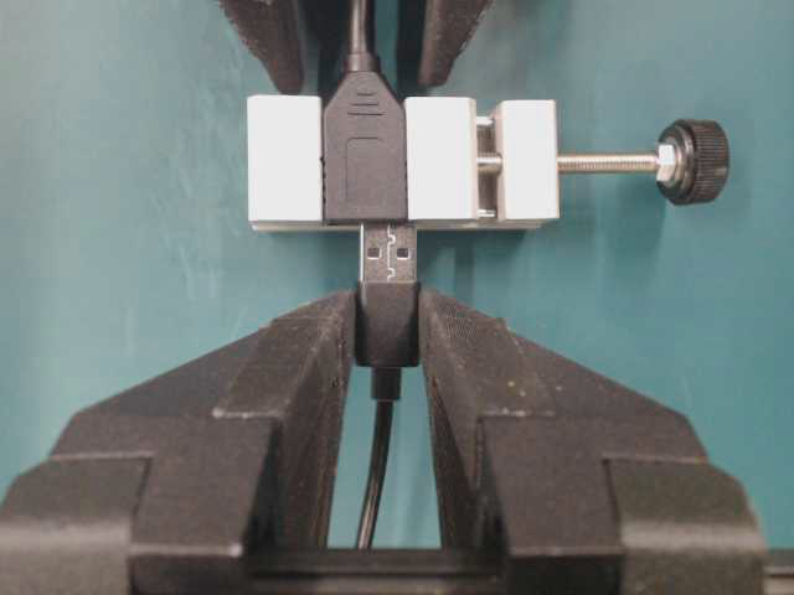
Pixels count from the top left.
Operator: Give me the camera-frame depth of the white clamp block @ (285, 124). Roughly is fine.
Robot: approx. 15 centimeters
